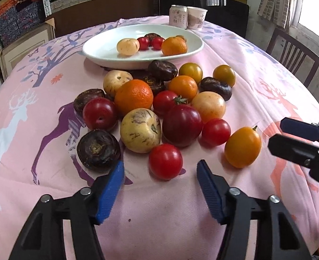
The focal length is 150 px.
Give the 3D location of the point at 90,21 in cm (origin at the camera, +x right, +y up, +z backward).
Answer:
(-53.8, 84.0, -80.9)

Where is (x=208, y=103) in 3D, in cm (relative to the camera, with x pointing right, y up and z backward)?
(5.4, 2.8, -15.0)

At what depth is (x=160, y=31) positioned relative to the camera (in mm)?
335

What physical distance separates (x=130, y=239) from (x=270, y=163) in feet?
0.534

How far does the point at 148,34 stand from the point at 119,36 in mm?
92

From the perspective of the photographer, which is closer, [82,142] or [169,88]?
[82,142]

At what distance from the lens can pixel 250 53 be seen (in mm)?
304

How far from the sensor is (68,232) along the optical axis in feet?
0.289

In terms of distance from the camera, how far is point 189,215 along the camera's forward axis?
107 millimetres

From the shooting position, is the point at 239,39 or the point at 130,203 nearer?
the point at 130,203

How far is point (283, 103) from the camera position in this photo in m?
0.197

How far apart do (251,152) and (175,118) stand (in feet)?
0.254

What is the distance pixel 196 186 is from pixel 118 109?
110 millimetres

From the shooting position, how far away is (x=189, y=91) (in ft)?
0.552

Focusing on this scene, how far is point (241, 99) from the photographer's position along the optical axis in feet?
0.633

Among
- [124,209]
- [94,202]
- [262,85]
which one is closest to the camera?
[94,202]

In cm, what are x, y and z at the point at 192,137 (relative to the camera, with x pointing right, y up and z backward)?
(3.1, -0.7, -13.6)

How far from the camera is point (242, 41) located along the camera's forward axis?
359 mm

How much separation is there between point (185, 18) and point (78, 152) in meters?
0.496

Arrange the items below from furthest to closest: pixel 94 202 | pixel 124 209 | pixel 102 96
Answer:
pixel 102 96 → pixel 124 209 → pixel 94 202

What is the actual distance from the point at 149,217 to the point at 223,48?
39.5cm

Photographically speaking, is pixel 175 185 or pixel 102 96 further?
pixel 102 96

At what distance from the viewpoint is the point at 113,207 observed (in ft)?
0.360
